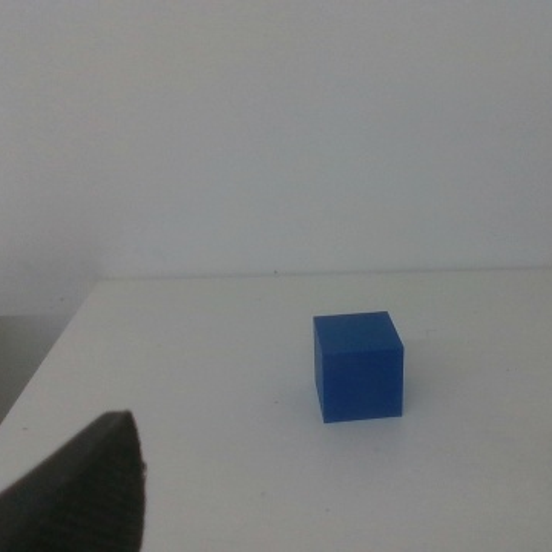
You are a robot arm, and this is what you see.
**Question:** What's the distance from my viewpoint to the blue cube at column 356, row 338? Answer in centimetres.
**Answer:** The blue cube at column 356, row 338 sits about 45.3 cm away.

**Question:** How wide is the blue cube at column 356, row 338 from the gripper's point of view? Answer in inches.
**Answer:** Best guess: 2.2 in.

